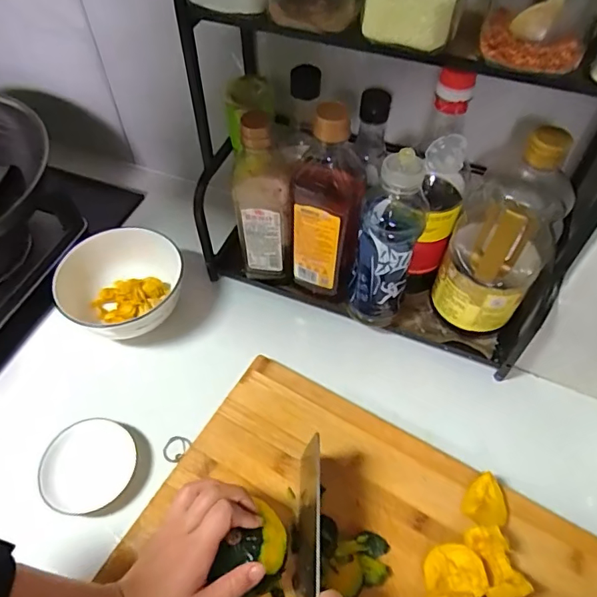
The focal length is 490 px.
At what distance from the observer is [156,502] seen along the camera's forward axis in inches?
19.63

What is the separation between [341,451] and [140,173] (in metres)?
0.55

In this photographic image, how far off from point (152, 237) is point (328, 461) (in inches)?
13.85

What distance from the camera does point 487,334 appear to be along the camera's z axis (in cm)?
60.5

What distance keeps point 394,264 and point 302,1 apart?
0.854ft

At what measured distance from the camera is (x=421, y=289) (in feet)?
2.14

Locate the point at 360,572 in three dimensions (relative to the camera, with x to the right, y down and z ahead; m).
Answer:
(0.057, 0.251, 0.454)

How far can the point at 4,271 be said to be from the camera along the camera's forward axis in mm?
676

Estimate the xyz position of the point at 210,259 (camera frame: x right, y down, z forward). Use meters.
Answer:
(-0.116, -0.052, 0.648)

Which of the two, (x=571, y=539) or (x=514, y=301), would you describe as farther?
(x=514, y=301)

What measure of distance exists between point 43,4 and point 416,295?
0.64 m

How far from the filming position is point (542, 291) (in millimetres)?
504

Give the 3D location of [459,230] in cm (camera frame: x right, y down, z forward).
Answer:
(18.0, -7.6, 55.6)

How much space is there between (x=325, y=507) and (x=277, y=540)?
0.254 feet

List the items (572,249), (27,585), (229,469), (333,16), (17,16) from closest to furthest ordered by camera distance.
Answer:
(27,585), (333,16), (572,249), (229,469), (17,16)

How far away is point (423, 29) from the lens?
1.188 feet

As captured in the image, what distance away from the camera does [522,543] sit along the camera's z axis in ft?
1.56

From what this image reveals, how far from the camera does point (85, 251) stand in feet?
2.02

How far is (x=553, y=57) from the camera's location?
0.34 metres

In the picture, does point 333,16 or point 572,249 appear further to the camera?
point 572,249

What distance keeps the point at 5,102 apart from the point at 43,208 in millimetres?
146

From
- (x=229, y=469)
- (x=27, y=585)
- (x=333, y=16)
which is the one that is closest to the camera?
(x=27, y=585)
